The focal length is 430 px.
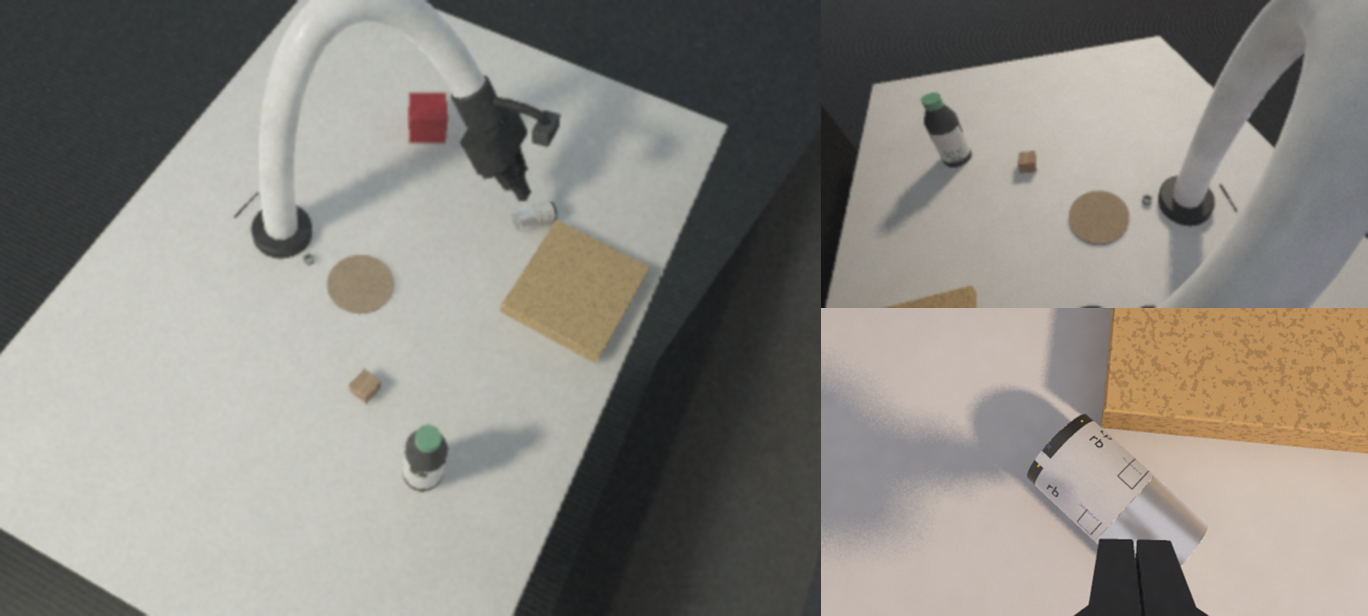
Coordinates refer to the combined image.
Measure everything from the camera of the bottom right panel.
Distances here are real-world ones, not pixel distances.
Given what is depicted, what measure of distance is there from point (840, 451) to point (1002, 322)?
8.7cm

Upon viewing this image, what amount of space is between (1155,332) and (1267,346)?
1.71 inches

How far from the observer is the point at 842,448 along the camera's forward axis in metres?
0.18

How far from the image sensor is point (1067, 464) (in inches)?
5.76

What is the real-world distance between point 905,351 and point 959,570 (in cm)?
9.7

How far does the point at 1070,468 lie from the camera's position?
0.15 meters

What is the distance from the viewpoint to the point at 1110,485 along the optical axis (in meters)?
0.14

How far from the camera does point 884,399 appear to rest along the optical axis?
0.18 m

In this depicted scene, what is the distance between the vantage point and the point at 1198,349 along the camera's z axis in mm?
165

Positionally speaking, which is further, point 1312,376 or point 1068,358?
point 1068,358

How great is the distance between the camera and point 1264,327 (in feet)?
0.55

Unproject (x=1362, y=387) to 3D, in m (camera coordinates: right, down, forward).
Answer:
(0.102, -0.028, 0.164)

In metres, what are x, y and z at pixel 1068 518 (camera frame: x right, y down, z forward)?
(-0.011, 0.023, 0.175)

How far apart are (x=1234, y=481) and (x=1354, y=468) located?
2.07 inches

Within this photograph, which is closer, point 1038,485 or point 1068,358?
point 1038,485

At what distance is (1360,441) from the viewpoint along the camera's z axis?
168 mm

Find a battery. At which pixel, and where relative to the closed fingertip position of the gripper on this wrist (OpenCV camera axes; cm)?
[1112,490], offset (-0.5, -1.8, 2.5)
